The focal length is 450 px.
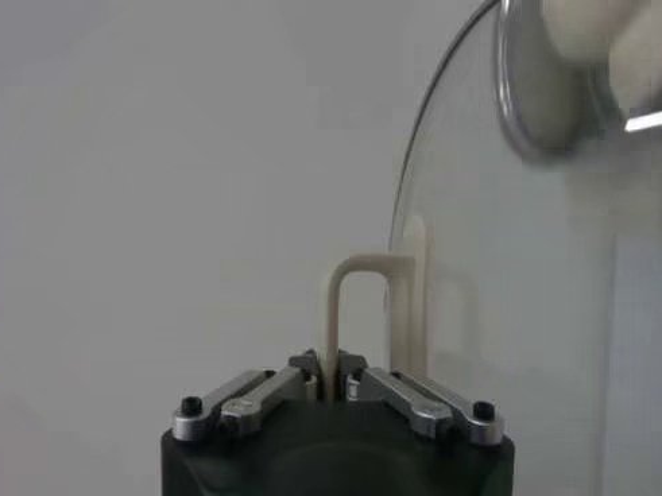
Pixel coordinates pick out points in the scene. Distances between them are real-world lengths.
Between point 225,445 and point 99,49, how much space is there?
23.39 inches

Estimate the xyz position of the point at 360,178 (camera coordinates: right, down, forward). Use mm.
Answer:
(37, -88, 568)

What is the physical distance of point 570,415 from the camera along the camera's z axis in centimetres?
54.6

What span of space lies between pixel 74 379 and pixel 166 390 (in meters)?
0.12

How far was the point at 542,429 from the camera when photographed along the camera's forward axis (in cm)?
54.4

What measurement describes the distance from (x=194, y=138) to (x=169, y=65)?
10.1 centimetres

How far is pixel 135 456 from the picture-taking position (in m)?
0.56

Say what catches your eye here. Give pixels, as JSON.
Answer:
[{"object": "handle", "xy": [331, 313]}]

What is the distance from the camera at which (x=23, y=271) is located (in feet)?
1.86

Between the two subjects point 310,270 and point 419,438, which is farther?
point 310,270

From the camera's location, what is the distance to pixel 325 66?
0.57 meters

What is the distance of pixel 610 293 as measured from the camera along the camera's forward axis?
1.795 feet

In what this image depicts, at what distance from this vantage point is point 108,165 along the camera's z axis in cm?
56.9

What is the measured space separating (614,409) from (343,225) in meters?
0.38

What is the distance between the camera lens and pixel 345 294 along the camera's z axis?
56.4 cm

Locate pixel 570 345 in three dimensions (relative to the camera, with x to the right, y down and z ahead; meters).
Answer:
(0.287, 0.117, 0.543)

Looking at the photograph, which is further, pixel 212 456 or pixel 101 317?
pixel 101 317
